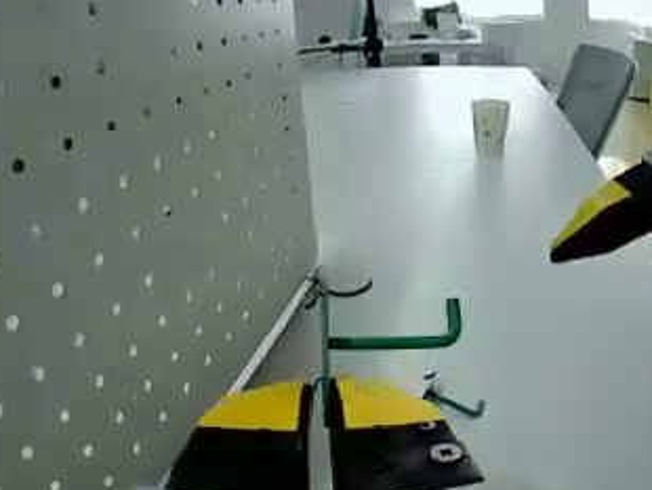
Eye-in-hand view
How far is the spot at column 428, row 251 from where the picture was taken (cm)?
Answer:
46.1
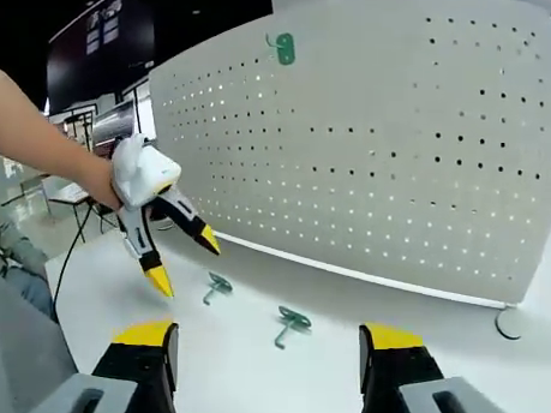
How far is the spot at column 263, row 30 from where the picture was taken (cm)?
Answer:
28.8
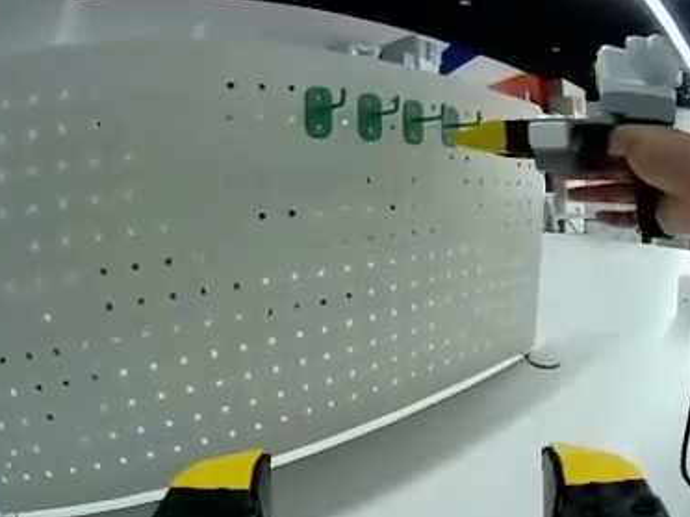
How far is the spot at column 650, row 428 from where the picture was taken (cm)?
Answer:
30.0
